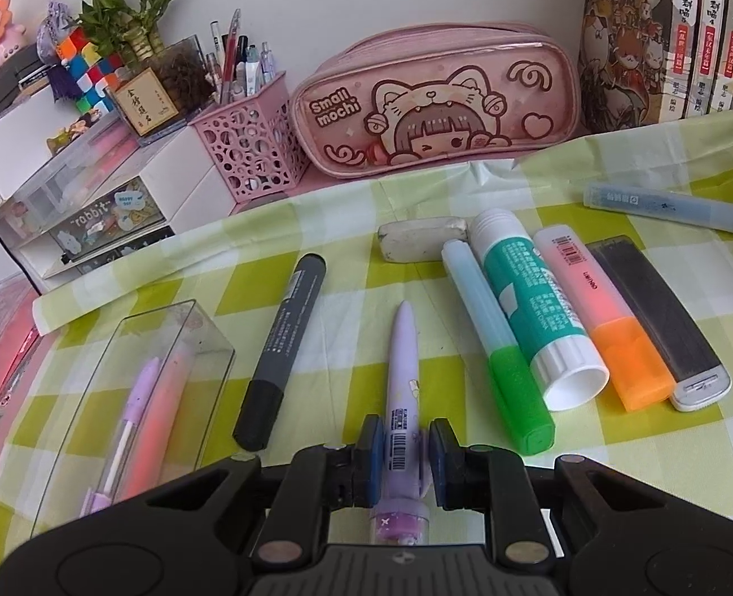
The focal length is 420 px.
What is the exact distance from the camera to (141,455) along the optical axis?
0.191 meters

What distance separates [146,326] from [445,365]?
24.0 cm

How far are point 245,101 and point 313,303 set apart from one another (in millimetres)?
200

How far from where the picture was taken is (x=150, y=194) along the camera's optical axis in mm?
289

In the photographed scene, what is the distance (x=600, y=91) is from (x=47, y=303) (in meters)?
0.530

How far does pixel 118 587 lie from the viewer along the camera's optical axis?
0.042m

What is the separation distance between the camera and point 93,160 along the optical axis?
1.009ft

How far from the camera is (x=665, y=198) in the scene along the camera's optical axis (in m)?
0.201

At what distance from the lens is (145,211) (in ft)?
0.987

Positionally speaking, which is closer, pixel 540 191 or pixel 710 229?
pixel 710 229

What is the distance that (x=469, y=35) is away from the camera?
25.7 cm

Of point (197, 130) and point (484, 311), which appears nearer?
point (484, 311)

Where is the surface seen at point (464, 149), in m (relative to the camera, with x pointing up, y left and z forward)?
(0.117, -0.074, 0.309)

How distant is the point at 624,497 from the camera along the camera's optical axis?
6.4cm

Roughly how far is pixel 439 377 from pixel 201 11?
0.393 meters

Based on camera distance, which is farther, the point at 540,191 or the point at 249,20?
the point at 249,20

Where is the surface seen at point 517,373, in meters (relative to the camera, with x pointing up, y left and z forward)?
(-0.028, -0.057, 0.150)
